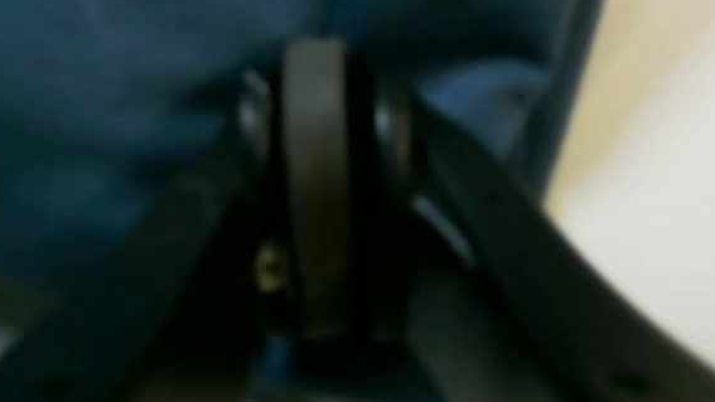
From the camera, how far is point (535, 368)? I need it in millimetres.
It's 63mm away.
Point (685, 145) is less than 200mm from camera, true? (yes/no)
Yes
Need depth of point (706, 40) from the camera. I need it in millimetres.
Its depth is about 129mm.
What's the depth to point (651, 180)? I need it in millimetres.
Approximately 128mm.
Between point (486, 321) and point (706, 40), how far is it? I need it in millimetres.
roughly 88mm
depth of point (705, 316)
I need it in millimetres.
126mm, roughly.
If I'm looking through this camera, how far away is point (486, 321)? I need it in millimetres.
74mm, roughly.
